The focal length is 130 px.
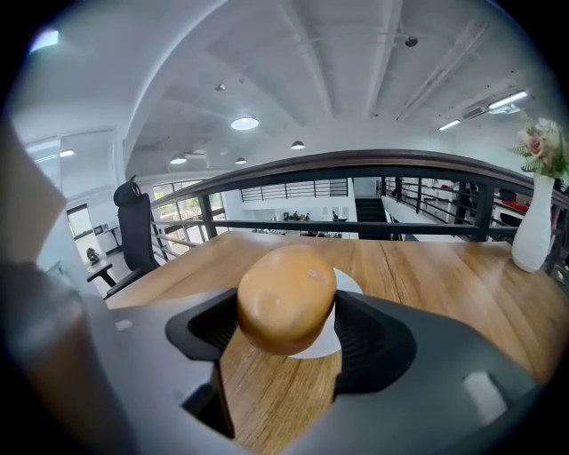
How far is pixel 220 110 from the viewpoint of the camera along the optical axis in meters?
3.025

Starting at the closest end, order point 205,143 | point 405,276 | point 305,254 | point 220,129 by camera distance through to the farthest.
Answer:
point 305,254 → point 405,276 → point 220,129 → point 205,143

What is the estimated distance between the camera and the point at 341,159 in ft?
1.132

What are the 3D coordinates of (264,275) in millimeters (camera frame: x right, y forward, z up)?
(-14, 81, -32)

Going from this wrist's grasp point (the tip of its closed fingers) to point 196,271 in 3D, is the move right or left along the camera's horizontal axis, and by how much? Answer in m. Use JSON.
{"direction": "left", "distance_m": 0.202}

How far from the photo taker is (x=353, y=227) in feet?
1.351

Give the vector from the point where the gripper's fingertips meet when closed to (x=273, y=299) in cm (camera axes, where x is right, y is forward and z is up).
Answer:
(0.0, -3.7, 1.1)

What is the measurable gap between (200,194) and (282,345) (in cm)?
78.5

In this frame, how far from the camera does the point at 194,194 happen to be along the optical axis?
26.39 inches

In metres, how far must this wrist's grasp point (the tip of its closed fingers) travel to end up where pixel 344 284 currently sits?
0.124

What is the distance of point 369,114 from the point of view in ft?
11.423

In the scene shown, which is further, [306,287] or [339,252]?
[339,252]

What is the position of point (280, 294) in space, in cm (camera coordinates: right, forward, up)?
(-0.3, 7.1, -3.9)

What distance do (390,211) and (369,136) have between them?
290.6 centimetres

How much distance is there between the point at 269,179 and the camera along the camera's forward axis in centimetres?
46.2

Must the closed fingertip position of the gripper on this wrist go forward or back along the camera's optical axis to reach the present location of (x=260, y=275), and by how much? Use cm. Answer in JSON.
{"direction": "back", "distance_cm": 2.4}

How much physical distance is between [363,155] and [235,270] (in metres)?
0.438

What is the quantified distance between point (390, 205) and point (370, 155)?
4.729 metres

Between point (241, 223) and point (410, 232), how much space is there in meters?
0.662

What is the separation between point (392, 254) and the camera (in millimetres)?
237

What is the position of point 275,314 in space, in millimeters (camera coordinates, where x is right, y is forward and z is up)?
(-6, 66, -49)

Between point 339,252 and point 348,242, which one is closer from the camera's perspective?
point 339,252

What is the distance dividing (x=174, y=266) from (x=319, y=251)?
37.9 centimetres

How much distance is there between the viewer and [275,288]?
2.87 inches

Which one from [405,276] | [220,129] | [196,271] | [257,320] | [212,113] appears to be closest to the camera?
[257,320]

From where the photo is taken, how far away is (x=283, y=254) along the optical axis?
0.307 ft

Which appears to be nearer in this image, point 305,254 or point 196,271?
point 305,254
